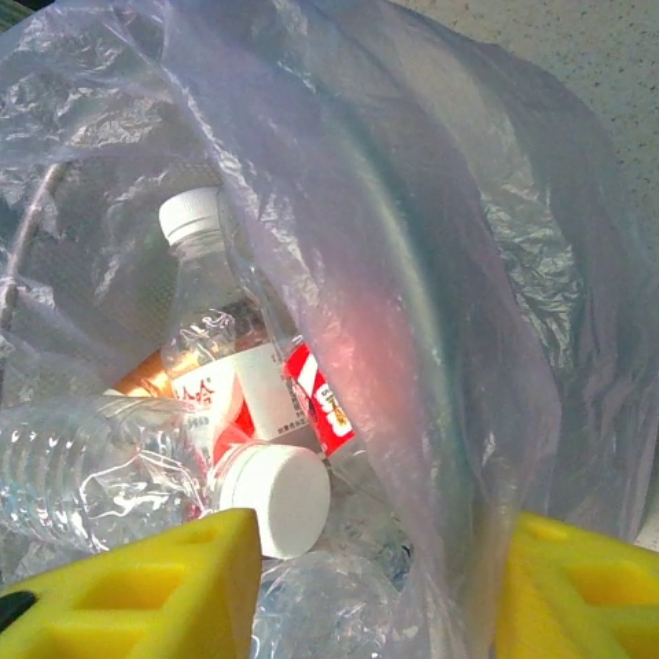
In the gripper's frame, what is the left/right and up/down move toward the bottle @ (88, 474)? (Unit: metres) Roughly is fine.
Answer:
Left: 0.10m / down: 0.06m
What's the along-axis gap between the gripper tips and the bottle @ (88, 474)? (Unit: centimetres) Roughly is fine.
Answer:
About 8cm
